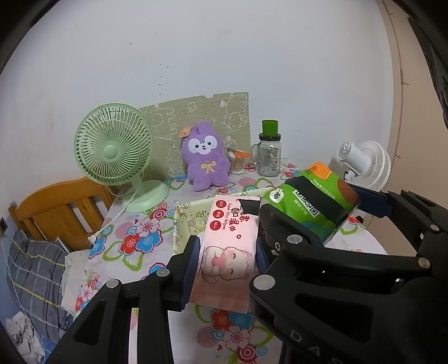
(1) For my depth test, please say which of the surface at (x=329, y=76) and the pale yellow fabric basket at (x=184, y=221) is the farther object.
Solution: The surface at (x=329, y=76)
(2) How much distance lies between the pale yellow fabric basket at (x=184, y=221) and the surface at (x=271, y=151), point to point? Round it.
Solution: Around 0.36m
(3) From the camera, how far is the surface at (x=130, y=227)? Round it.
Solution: Around 0.42m
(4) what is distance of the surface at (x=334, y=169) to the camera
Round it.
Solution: Around 0.81m
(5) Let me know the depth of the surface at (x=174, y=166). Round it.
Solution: Around 0.63m
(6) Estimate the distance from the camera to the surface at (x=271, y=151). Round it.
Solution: Around 0.53m
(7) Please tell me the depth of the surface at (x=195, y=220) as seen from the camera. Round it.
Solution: Around 0.34m
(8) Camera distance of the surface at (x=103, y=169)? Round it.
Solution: Around 0.35m
